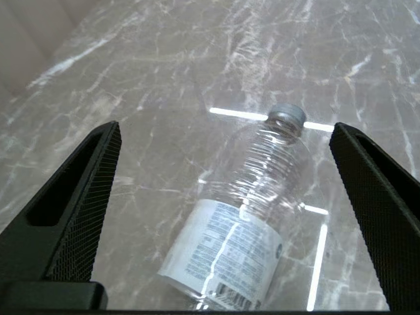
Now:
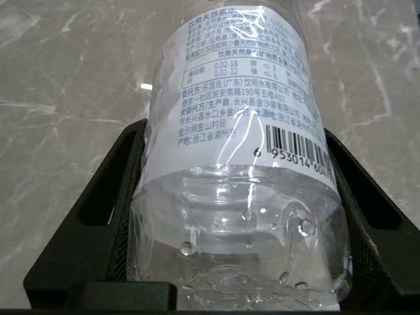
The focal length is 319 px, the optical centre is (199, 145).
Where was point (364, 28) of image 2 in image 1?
[400, 90]
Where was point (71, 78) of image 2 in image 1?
[144, 152]
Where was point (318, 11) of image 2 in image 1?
[354, 74]
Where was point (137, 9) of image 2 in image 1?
[195, 84]
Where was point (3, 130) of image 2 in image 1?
hidden
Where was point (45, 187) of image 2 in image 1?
[127, 244]
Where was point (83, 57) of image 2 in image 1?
[153, 133]
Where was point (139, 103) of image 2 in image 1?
[194, 175]
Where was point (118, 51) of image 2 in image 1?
[179, 126]
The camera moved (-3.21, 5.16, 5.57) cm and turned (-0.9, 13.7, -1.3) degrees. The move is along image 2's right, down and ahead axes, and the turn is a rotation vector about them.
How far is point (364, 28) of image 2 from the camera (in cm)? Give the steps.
In image 1: (400, 90)
Lens distortion: small
Corrected for the turn = (400, 90) rotated by (0.9, -13.7, 1.3) degrees = (307, 94)
Disparity in y = 94 − 28 = 66 px
Pixels from centre = 94 − 145 = -51 px
Depth = (focal length × move down − pixels from centre × move ahead) ÷ disparity = (319 × 5.16 − (-51) × 5.57) ÷ 66 = (1646.04 − (-284.07)) ÷ 66 = 1930.11 ÷ 66 = 29.2 cm
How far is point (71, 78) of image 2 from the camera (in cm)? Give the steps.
In image 1: (144, 152)
Lens distortion: small
Corrected for the turn = (144, 152) rotated by (0.9, -13.7, 1.3) degrees = (60, 145)
Disparity in y = 145 − 78 = 67 px
Pixels from centre = 145 − 145 = 0 px
Depth = (focal length × move down − pixels from centre × move ahead) ÷ disparity = (319 × 5.16 − 0 × 5.57) ÷ 67 = (1646.04 − 0) ÷ 67 = 1646.04 ÷ 67 = 24.6 cm
